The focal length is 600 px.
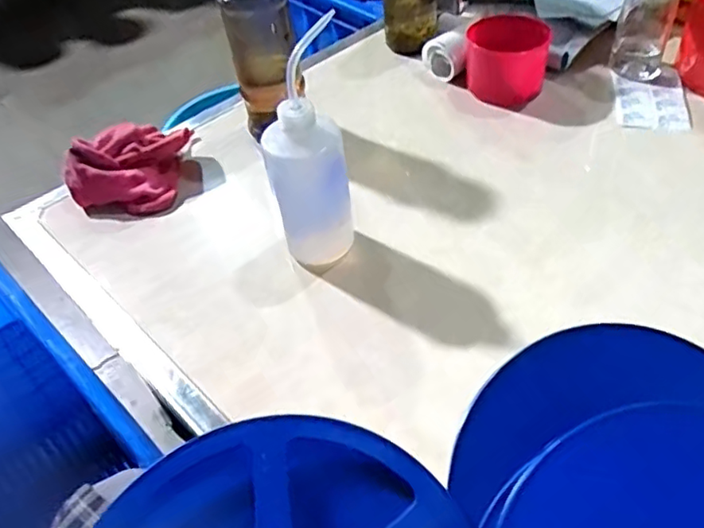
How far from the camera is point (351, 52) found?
90.2 cm

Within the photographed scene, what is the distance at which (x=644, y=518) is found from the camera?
25.7 centimetres

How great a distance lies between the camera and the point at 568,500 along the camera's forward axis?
25.8cm

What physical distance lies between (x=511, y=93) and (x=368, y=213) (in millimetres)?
264

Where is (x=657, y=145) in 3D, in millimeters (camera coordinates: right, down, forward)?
(359, -139, 681)

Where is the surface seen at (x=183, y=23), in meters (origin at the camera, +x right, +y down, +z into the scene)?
(-0.604, -0.866, 2.186)

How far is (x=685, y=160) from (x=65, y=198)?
0.71 m

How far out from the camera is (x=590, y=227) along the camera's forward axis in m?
0.61

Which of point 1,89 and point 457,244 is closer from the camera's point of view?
point 457,244

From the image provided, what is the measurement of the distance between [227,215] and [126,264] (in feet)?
0.41

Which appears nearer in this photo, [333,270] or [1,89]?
[333,270]

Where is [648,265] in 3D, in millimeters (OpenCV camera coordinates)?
(285, 1, 558)

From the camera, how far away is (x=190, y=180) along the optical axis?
0.72m

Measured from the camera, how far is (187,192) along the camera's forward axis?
706mm

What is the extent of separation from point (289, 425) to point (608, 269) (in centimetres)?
40.3

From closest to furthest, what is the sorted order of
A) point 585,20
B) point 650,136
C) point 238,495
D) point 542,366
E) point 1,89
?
point 238,495
point 542,366
point 650,136
point 585,20
point 1,89

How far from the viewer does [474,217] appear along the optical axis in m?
0.63

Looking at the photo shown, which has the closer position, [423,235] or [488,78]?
[423,235]

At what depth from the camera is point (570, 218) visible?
62.3 centimetres

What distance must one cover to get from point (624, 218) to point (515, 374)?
410 mm

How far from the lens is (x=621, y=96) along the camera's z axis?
2.466 ft

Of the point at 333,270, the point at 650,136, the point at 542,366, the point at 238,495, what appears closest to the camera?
the point at 238,495

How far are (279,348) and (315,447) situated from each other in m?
0.30
